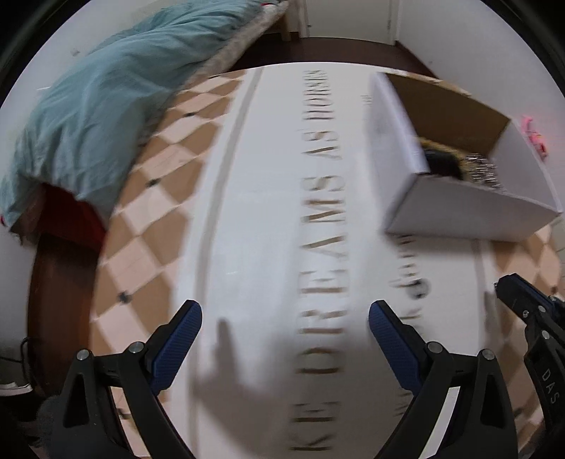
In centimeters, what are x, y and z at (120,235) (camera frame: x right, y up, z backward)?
(-16.6, 0.5, -17.4)

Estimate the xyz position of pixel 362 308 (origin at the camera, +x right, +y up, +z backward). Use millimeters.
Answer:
(51, -44, -129)

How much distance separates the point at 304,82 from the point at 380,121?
168 millimetres

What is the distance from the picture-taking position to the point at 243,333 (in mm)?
132

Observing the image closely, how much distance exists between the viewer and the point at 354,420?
0.326 feet

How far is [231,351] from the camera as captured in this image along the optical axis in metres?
0.127

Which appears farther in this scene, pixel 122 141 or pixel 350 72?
pixel 350 72

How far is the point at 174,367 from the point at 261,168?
0.161 meters

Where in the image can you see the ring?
(420,287)

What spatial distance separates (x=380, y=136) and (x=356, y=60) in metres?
1.576

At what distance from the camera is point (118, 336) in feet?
0.446

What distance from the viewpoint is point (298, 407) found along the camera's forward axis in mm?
108

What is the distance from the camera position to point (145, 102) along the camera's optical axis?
202 millimetres

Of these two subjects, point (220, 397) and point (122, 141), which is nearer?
point (220, 397)

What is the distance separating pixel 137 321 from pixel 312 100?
28.8cm

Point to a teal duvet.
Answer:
[99,95]

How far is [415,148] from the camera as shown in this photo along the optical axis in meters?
0.087

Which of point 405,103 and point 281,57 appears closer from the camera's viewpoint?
point 405,103

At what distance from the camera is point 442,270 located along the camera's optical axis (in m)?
0.129

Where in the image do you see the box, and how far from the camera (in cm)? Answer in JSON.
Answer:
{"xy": [459, 212], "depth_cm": 10.1}
